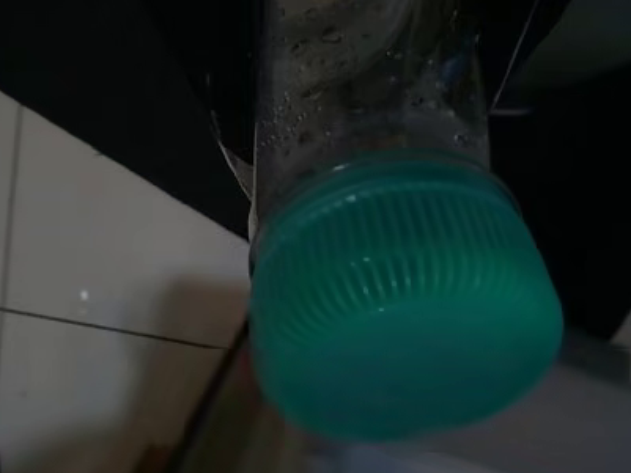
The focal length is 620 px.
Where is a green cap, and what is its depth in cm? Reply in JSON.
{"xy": [405, 310], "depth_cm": 5.7}
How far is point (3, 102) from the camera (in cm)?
66.2
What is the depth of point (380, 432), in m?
0.068
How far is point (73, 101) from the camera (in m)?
0.656
